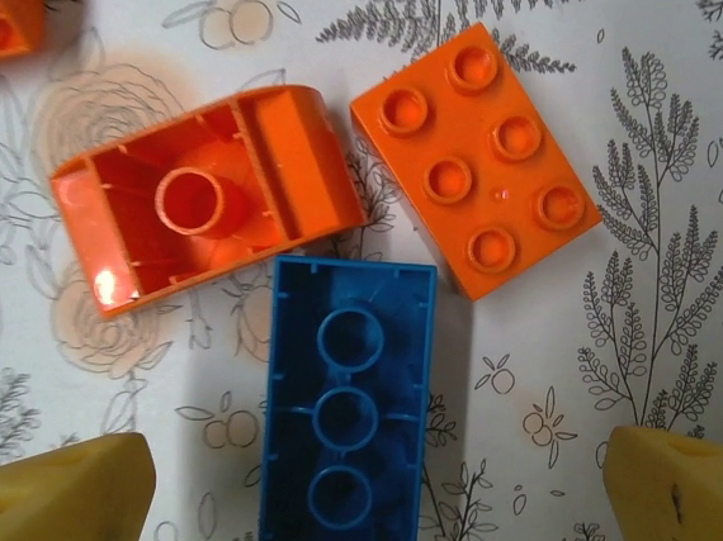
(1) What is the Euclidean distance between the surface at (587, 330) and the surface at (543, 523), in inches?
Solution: 1.9 in
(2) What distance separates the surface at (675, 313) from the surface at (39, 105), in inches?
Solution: 6.4 in
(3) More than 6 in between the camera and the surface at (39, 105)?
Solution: nope
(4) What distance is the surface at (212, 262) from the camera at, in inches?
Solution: 4.4 in
